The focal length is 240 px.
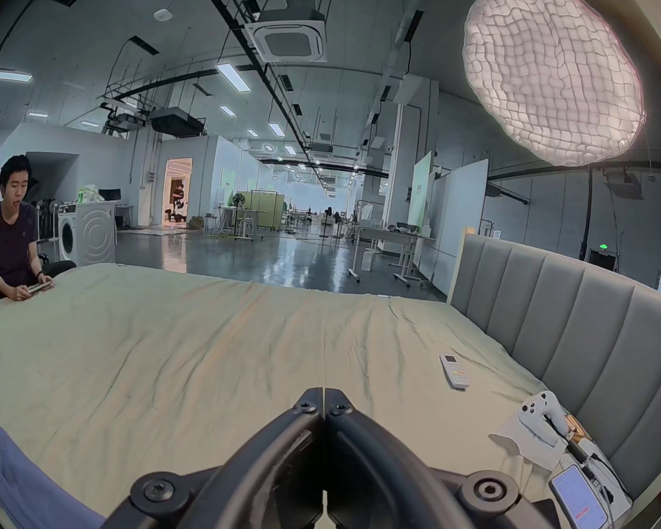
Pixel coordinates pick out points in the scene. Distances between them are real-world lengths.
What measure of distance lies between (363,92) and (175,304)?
7205 mm

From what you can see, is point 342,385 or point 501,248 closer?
point 342,385

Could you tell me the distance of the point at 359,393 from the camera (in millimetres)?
424

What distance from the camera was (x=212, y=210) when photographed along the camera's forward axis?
6.324m

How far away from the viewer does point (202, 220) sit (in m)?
6.134

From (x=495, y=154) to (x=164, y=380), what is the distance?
30.173 ft

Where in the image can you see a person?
(6,243)

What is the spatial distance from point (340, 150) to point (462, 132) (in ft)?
12.689

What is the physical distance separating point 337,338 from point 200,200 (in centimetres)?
709.2

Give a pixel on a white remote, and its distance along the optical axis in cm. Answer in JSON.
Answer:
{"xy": [453, 370], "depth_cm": 50.9}

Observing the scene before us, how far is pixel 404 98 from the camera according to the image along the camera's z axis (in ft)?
12.983

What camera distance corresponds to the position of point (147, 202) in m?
5.829

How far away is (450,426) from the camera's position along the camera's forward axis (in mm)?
341

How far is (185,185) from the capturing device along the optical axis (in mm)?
6209

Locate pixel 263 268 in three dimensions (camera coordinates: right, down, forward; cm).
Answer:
(-96.8, 4.3, 338.8)

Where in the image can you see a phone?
(578,515)

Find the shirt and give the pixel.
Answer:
(29, 500)

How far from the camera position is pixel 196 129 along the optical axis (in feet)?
18.574

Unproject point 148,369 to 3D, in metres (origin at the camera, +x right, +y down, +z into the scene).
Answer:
(-0.369, 0.204, 0.363)

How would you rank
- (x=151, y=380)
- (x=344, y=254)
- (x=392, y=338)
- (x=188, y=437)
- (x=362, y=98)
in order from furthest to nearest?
(x=362, y=98) → (x=344, y=254) → (x=392, y=338) → (x=151, y=380) → (x=188, y=437)

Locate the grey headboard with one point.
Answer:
(578, 337)

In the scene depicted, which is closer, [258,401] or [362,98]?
[258,401]
